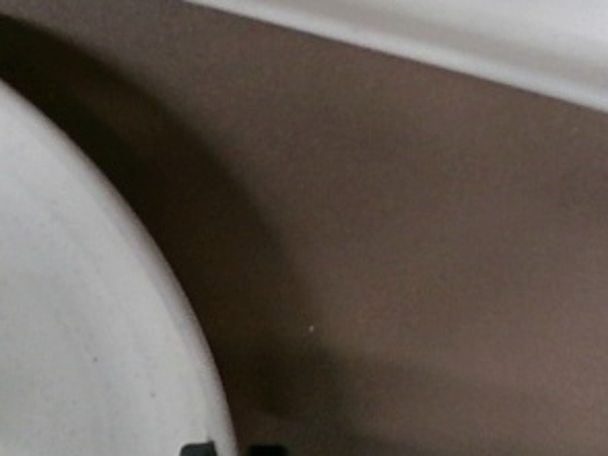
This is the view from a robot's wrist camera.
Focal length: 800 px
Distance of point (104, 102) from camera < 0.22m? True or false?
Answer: True.
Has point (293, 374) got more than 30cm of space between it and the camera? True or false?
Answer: False.
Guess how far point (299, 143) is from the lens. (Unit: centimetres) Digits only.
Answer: 15.0
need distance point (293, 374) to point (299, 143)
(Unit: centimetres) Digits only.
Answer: 4.8
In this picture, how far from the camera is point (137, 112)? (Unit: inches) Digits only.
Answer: 6.1
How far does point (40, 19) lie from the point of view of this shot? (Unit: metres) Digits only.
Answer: 0.153
